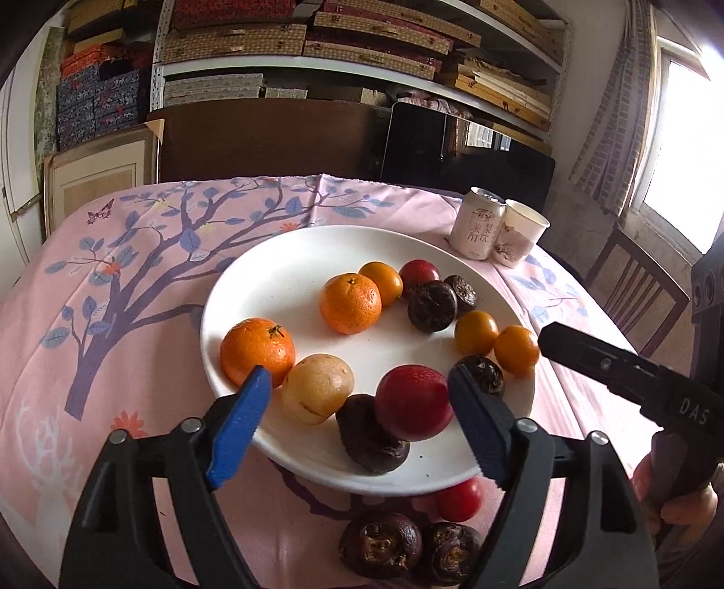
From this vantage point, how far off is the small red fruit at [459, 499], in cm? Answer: Measured from the camera, the small red fruit at [459, 499] is 11.4 centimeters away.
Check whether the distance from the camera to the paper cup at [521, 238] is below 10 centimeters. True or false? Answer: False.
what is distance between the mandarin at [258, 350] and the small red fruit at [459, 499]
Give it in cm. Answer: The vector from the mandarin at [258, 350] to the small red fruit at [459, 499] has a length of 13.8 centimeters.
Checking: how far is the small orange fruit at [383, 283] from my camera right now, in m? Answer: Along the camera's viewing axis, the small orange fruit at [383, 283] is 0.225 meters out.
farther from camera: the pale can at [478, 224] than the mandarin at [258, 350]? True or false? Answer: True.
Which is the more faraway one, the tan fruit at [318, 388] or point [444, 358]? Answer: Comparing the tan fruit at [318, 388] with point [444, 358], the object at greater depth is point [444, 358].
